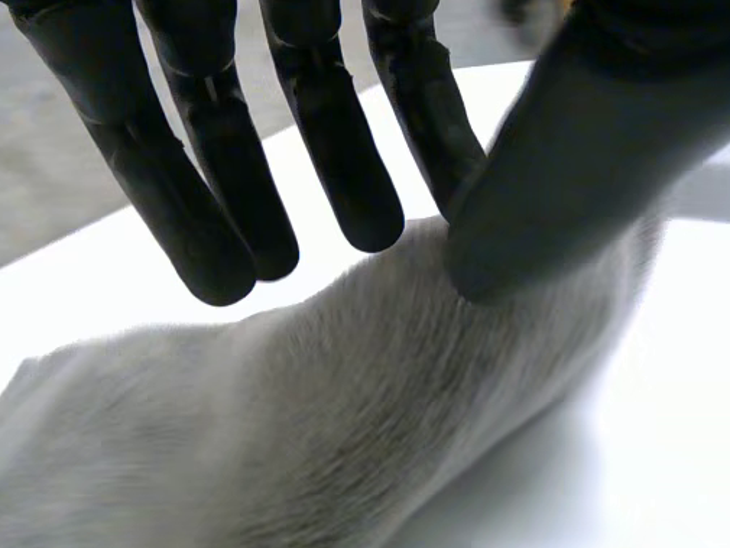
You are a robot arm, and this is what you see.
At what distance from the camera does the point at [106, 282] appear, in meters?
That's 0.525 m.
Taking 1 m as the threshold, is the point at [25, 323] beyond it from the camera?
No
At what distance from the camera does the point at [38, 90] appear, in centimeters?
I'd say 66.8 cm.
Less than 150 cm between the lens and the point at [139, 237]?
Yes
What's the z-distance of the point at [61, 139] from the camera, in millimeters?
Roughly 691 mm.
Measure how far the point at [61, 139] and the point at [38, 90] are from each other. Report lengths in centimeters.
About 5.8 cm, straight-line.
